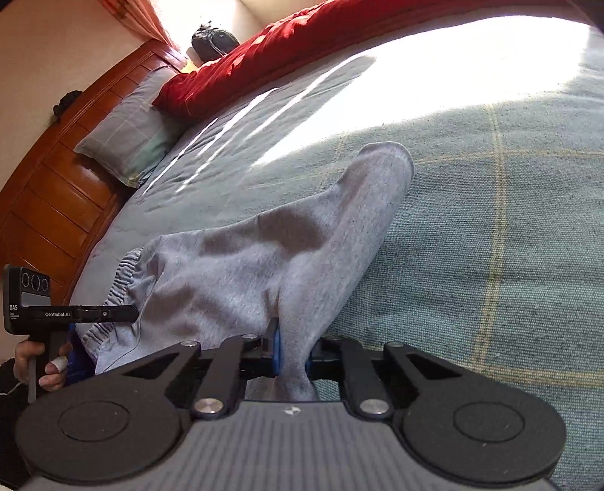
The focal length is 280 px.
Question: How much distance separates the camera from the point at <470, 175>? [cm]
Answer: 16.3

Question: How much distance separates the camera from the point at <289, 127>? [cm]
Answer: 40.8

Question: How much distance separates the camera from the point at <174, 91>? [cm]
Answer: 100.1

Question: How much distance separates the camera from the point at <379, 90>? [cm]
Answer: 31.0

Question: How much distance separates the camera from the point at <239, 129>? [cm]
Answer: 57.0

